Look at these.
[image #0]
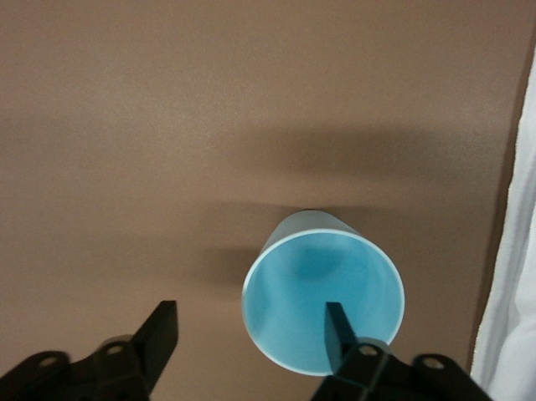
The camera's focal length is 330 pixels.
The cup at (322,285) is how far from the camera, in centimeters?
That's 22.9 cm.
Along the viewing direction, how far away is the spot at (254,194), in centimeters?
22.6 cm.
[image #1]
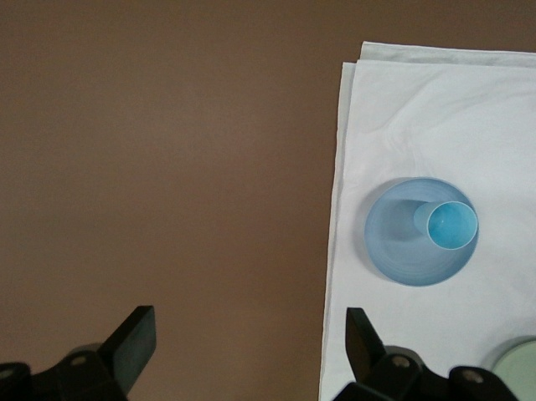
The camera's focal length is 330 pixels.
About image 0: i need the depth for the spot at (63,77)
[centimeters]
Maybe 21.4 cm.
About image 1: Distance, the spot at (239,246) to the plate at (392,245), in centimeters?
Somewhere around 28.5 cm.
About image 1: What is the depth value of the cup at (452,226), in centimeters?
Depth: 54.1 cm.
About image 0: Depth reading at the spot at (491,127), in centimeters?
Somewhere near 21.0 cm.
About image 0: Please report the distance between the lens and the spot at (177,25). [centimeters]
About 20.5 cm.
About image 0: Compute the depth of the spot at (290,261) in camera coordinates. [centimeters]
It's about 23.4 cm away.
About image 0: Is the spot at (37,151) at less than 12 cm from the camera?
No
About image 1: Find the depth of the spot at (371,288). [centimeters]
61.0 cm from the camera.
